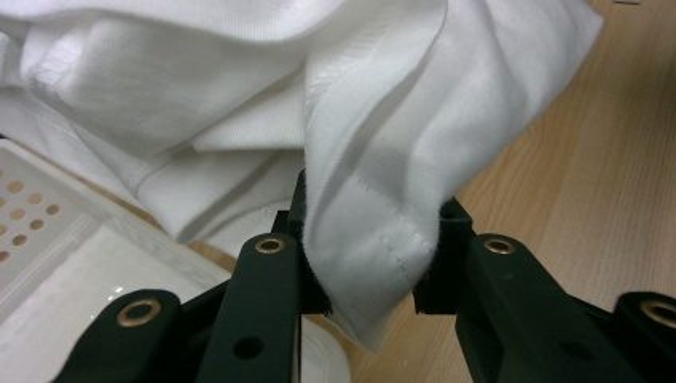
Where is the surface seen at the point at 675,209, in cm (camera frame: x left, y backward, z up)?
(-20.1, -20.5, -1.1)

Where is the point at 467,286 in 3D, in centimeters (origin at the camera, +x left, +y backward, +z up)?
(-2.9, -7.8, -2.1)

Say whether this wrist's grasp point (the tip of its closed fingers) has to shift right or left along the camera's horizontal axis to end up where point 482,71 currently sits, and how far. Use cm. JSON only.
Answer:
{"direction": "right", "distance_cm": 2.4}

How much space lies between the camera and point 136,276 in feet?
0.811

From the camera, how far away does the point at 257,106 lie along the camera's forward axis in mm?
101

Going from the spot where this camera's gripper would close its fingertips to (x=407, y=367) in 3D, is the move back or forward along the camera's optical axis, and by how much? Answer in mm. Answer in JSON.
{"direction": "forward", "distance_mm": 76}

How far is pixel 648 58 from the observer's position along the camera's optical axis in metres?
0.275

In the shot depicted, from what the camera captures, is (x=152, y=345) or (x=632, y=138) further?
(x=632, y=138)

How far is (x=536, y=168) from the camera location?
0.238m

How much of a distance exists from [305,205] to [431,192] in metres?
0.031

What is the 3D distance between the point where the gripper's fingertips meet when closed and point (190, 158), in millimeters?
63

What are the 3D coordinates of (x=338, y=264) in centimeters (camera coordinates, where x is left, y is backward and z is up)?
(0.0, -7.8, -1.6)

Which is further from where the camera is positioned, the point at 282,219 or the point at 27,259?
the point at 27,259

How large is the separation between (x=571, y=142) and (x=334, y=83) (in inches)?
9.12

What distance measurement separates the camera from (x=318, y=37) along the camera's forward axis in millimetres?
88

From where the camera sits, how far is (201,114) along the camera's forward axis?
10.0 cm

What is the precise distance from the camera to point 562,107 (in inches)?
10.36

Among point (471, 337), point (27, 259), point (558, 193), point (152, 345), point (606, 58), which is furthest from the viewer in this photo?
point (606, 58)

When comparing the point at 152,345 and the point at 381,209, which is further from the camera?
the point at 381,209

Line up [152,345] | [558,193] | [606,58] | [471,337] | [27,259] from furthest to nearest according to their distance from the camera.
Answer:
1. [606,58]
2. [27,259]
3. [558,193]
4. [471,337]
5. [152,345]

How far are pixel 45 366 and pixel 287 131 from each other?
0.830ft

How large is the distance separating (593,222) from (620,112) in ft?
0.327

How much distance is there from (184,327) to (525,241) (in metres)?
0.207

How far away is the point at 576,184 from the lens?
8.92 inches

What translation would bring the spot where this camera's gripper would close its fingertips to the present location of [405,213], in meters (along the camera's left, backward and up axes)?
(-0.006, 0.032, -0.003)

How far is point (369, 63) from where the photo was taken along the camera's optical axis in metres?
0.083

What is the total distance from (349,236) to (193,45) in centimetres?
6.4
